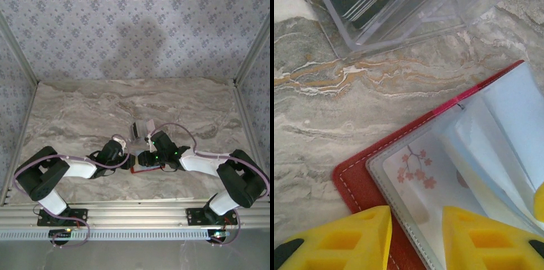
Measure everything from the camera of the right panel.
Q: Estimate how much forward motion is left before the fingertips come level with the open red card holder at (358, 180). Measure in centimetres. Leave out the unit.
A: 0.7
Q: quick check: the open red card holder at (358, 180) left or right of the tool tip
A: left
